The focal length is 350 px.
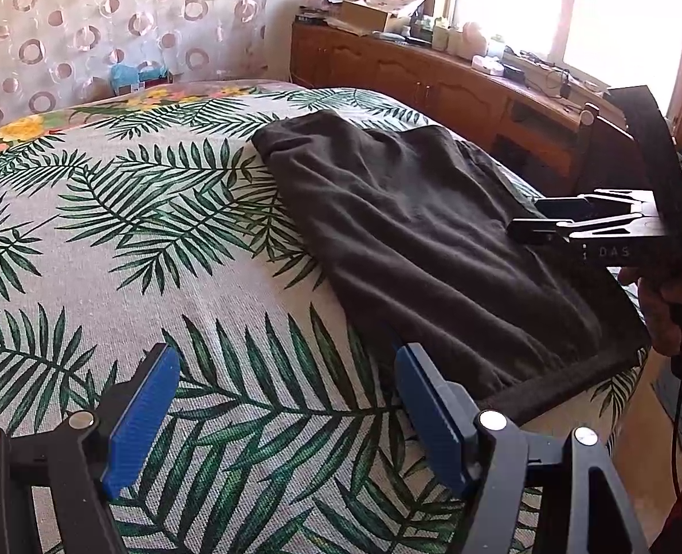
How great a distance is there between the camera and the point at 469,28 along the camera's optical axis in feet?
4.19

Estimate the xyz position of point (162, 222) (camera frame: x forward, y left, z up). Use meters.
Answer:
(0.199, 0.110, 0.034)

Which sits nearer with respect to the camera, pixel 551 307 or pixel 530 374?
pixel 530 374

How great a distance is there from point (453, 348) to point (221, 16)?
81.95 inches

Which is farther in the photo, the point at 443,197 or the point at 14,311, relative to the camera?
the point at 443,197

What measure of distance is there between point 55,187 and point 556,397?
1.201ft

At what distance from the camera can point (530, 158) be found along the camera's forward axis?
1.15m

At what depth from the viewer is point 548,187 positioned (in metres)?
1.12

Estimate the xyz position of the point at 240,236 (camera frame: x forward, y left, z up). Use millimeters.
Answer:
(204, 59, 24)

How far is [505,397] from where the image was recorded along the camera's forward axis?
5.91 inches

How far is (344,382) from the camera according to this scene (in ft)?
0.50

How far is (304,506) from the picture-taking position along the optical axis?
0.11 metres

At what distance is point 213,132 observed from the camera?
297 millimetres

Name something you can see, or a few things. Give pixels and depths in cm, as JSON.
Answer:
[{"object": "bed", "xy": [203, 277], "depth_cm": 17.6}, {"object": "wooden cabinet", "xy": [438, 87], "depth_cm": 129.1}]

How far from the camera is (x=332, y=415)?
139mm

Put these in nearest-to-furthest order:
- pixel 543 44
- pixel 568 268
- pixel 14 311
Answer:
pixel 14 311 → pixel 568 268 → pixel 543 44

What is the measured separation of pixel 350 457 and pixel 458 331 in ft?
0.27

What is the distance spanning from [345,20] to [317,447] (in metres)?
2.01
